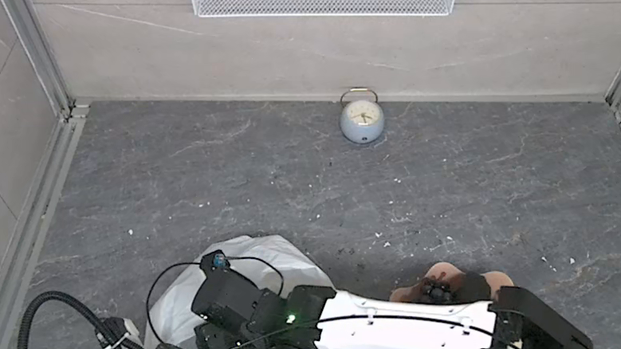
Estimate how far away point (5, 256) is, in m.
1.057
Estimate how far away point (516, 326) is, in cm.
54.9
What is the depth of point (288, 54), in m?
1.168
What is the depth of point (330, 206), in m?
1.061
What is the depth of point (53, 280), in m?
0.973
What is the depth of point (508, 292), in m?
0.517
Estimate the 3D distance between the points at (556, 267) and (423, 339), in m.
0.556
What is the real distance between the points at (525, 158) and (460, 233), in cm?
23.8
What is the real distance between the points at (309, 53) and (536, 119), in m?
0.487
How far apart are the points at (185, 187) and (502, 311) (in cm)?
70.6
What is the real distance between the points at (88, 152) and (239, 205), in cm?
33.4
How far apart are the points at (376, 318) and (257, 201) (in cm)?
53.5
